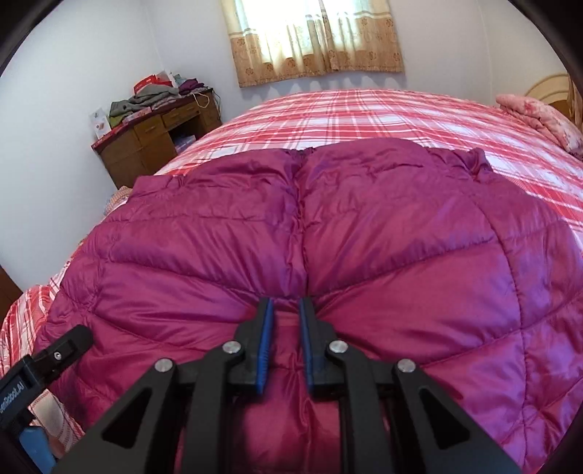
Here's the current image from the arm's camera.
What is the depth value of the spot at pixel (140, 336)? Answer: About 109 mm.
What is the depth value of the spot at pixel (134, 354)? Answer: About 97 mm.
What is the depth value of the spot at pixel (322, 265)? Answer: About 126 mm.
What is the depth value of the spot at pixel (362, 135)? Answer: About 341 mm.
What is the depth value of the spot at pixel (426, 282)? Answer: About 103 mm.
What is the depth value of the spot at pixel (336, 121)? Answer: About 431 mm.
